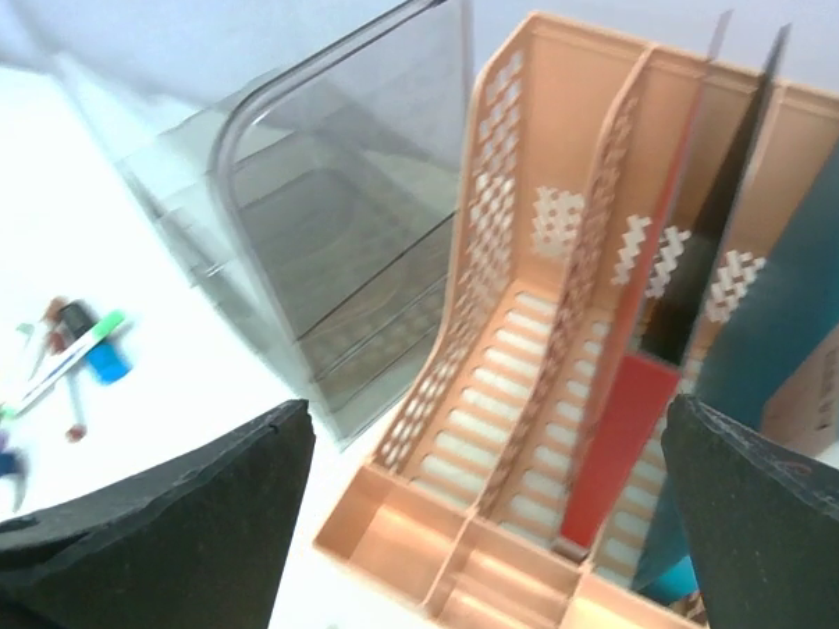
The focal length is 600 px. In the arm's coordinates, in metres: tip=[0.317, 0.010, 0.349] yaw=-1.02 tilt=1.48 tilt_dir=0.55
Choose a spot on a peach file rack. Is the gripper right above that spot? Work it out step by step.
Peach file rack: pixel (534, 184)
Going straight down, the gripper lands at: (488, 626)
Gap right in the image ≈ 0.036 m
Gap up in the image ≈ 0.322 m
Image right, in the arm's axes = (cos(yaw), sin(yaw)) = (cos(-1.02), sin(-1.02)) = (0.523, -0.852)
Image up, in the arm's axes = (-sin(yaw), cos(yaw)) = (0.852, 0.523)
Move = gap right · image right + gap up · image up = 0.036 · (0.523, -0.852) + 0.322 · (0.852, 0.523) = (0.293, 0.138) m
Target = tip + move = (0.317, 0.010) + (0.293, 0.138) = (0.610, 0.148) m
Distance to move = √(0.293² + 0.138²) = 0.324 m
Lined up (within 0.02 m)? 0.324 ≥ 0.02, so no
